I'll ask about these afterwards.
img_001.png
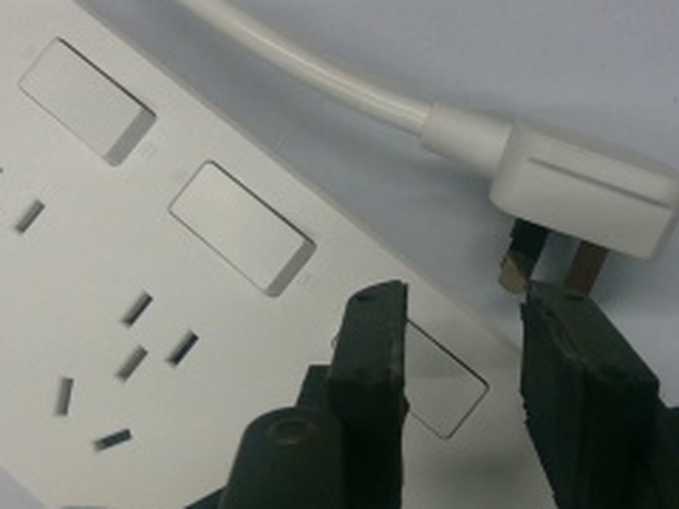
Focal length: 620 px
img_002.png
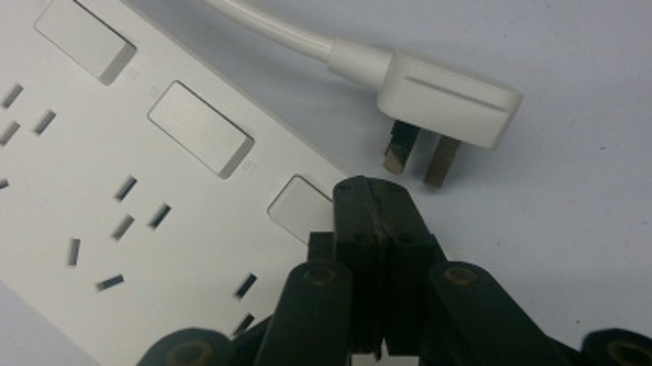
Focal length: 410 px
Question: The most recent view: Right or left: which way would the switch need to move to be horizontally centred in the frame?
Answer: right

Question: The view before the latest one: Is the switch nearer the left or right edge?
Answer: left

